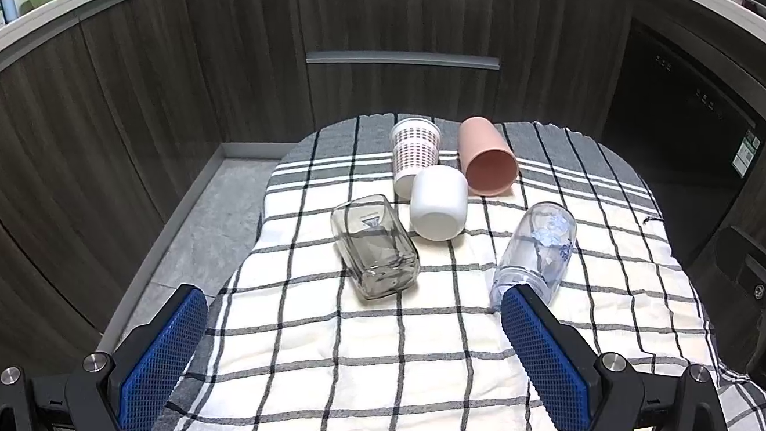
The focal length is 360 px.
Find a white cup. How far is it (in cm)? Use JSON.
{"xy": [440, 188], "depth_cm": 38.9}
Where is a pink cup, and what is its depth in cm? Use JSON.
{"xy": [488, 162], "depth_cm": 46.4}
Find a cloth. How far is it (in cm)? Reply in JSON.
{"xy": [324, 416], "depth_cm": 26.2}
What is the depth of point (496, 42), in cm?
93.9
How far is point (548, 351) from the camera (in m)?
0.075
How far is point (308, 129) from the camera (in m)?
1.251
